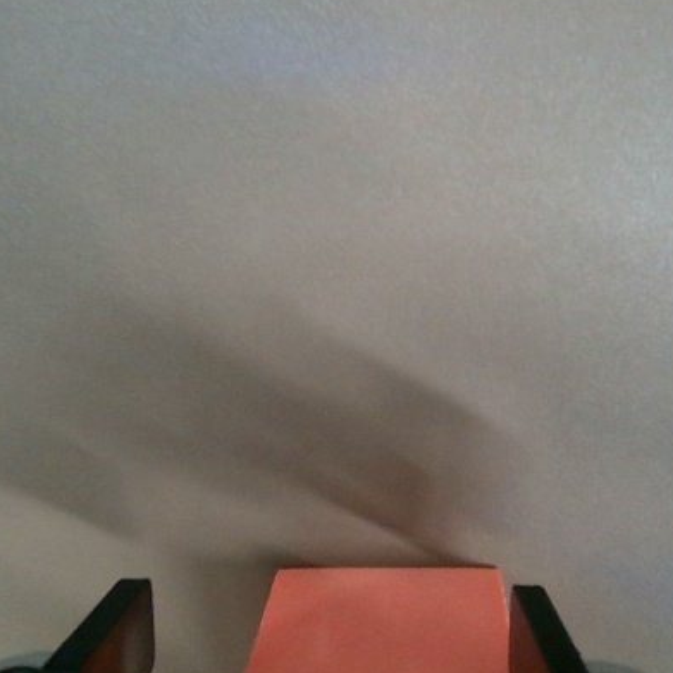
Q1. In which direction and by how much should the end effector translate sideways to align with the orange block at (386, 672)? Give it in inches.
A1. Right by 0.5 inches.

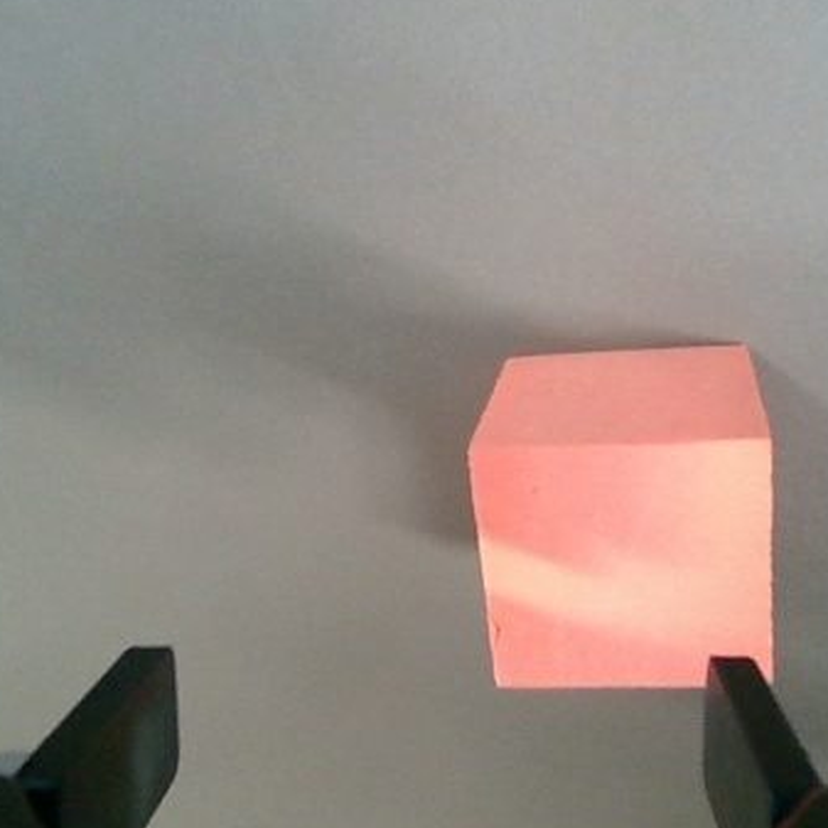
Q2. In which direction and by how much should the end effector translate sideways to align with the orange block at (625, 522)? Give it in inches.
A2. Right by 1.4 inches.

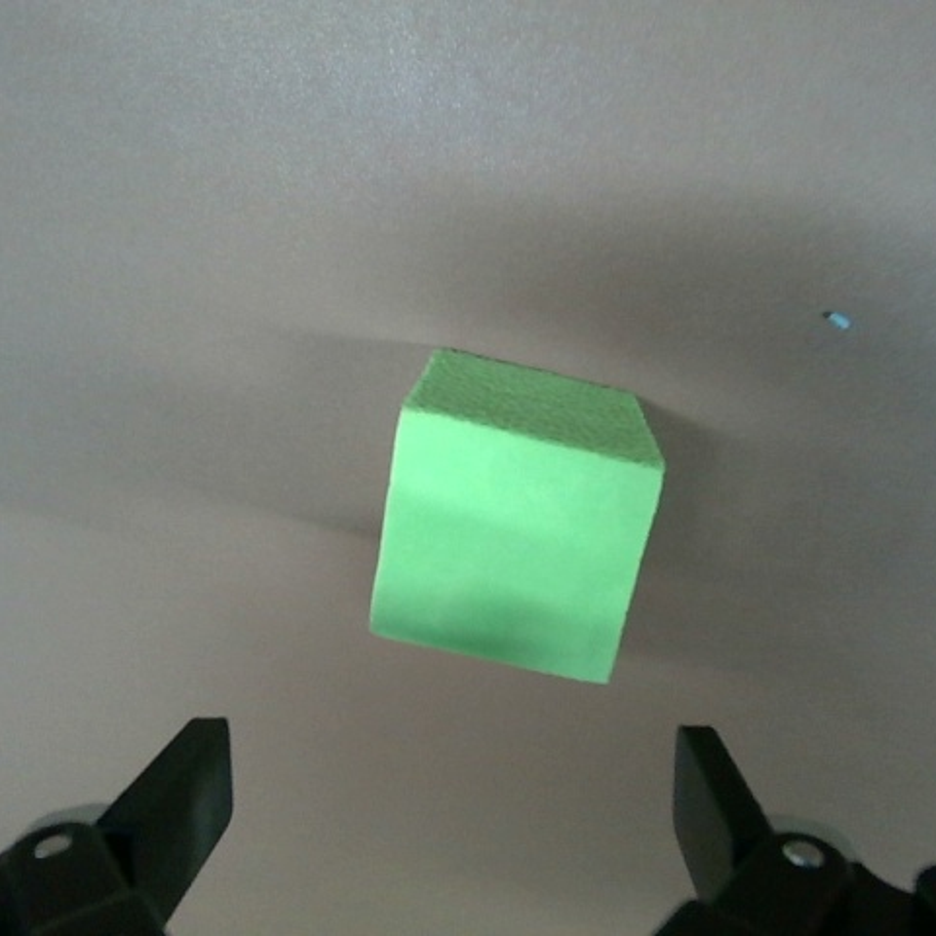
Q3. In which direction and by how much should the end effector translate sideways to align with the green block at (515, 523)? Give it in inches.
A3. Right by 0.5 inches.

